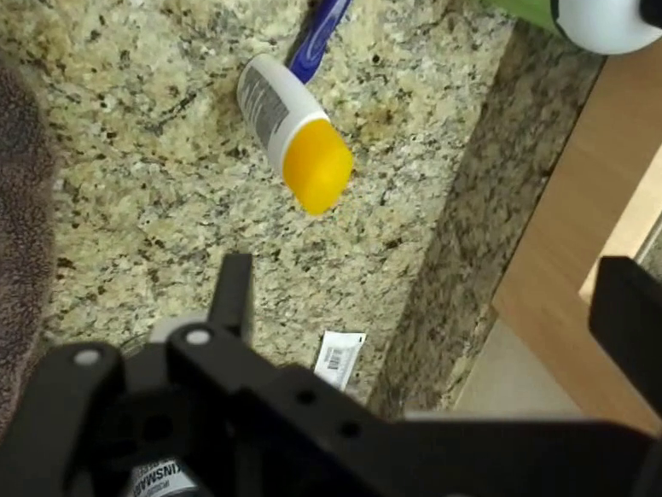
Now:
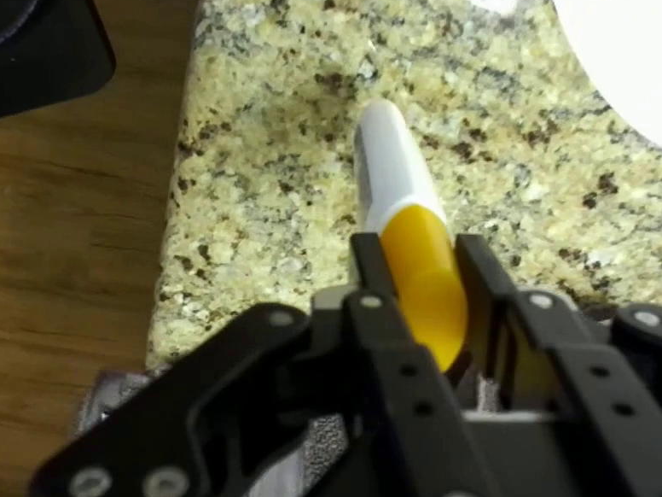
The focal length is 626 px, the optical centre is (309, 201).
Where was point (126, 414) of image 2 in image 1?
on the gripper
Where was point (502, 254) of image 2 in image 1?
out of view
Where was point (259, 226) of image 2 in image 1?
out of view
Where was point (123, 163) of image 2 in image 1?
out of view
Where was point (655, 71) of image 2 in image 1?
out of view
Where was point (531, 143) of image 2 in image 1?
out of view
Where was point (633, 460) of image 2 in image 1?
on the gripper
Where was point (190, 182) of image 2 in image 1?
out of view
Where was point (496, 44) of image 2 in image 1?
out of view
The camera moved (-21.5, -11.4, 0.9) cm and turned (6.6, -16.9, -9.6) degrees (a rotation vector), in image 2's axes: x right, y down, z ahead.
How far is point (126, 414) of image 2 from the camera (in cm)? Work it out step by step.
In image 1: it moves with the camera, so can't triangulate
Depth by eye ≈ 9.3 cm
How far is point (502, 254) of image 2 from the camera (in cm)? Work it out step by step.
In image 1: out of view, so can't triangulate
Depth by eye ≈ 33.3 cm
